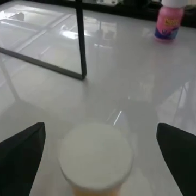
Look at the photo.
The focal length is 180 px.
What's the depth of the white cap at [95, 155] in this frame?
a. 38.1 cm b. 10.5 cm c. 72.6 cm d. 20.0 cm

b. 10.5 cm

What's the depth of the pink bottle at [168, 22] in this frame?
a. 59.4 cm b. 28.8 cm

b. 28.8 cm

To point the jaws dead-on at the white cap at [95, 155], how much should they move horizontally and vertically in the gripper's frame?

0.4 cm to the left and 1.2 cm down.

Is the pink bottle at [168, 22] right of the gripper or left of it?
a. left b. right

b. right

